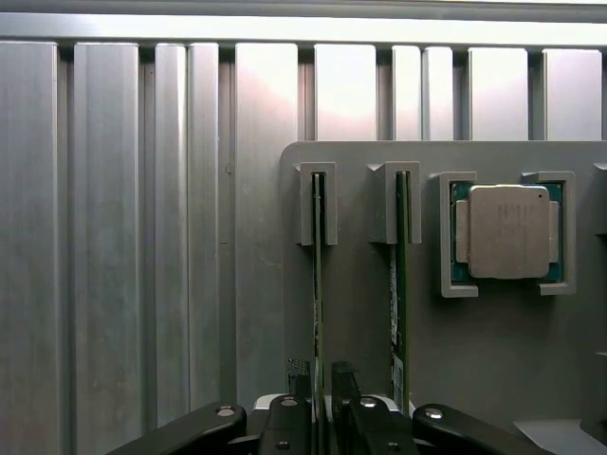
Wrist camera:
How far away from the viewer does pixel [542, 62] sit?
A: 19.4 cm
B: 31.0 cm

A: 19.4 cm

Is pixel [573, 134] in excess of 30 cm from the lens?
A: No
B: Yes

A: No

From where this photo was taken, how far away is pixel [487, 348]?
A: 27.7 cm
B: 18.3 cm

B: 18.3 cm

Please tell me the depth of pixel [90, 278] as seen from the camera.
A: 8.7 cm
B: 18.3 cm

B: 18.3 cm

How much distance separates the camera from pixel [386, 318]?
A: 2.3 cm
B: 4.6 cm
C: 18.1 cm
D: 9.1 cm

C: 18.1 cm

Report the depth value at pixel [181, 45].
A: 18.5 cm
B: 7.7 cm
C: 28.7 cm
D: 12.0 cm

A: 18.5 cm

